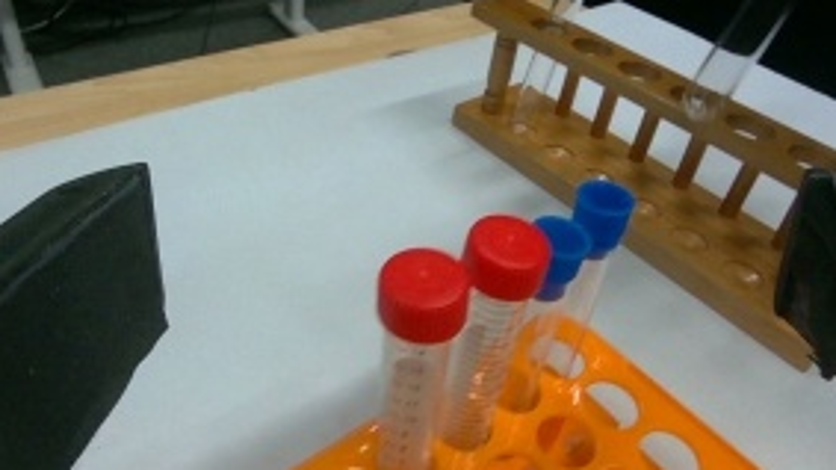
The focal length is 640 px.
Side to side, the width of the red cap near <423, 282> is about 0.8 in.
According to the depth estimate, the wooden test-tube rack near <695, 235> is 13.2 in from the camera.
